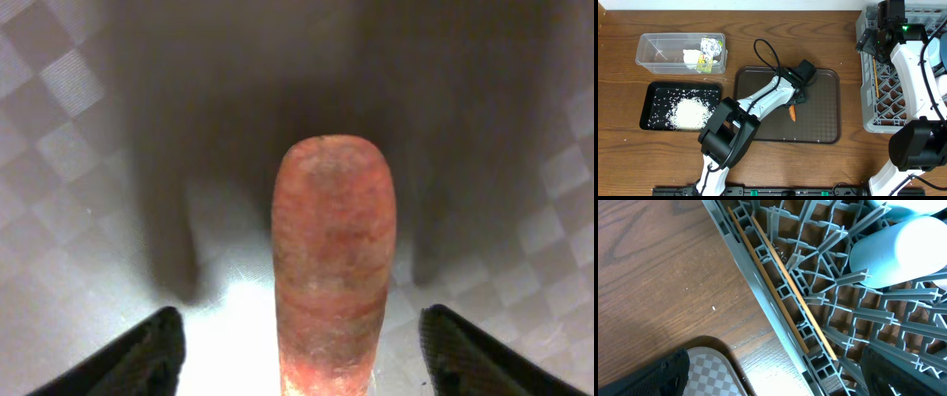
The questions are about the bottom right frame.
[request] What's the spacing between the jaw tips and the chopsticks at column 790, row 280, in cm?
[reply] 17
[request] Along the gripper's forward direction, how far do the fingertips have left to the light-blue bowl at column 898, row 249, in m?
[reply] 0.10
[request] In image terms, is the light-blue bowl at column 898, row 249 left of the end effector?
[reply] Nope.
